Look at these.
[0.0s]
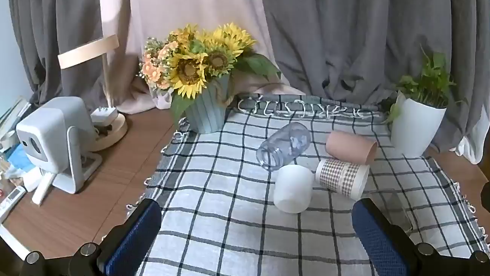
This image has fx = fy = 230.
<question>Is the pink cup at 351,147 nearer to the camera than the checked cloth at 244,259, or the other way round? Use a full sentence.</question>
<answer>Of the two, the checked cloth at 244,259 and the pink cup at 351,147, the one nearest the camera is the checked cloth.</answer>
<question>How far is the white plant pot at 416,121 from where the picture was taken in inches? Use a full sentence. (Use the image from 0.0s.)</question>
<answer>The white plant pot at 416,121 lies at roughly 17.7 inches from the camera.</answer>
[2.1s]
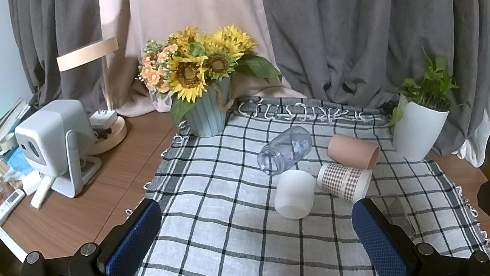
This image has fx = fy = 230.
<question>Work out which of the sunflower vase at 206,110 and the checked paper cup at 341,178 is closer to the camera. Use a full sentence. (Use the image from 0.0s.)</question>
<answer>Of the sunflower vase at 206,110 and the checked paper cup at 341,178, the lower depth value goes to the checked paper cup.</answer>
